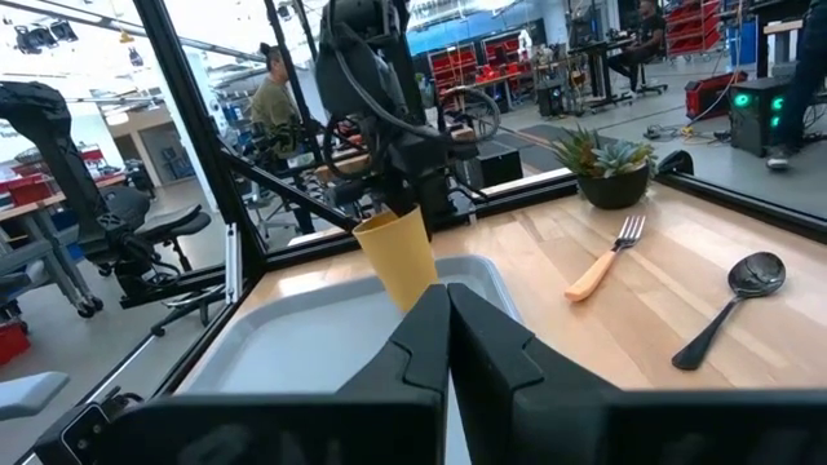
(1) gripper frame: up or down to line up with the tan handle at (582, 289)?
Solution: down
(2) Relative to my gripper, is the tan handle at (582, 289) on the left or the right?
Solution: right
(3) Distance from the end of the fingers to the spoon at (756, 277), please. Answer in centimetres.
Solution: 41.8cm
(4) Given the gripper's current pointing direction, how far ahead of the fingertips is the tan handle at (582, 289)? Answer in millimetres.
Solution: 305mm
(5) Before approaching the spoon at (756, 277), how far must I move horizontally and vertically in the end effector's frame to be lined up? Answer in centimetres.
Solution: 31.0cm to the right, then 12.0cm down
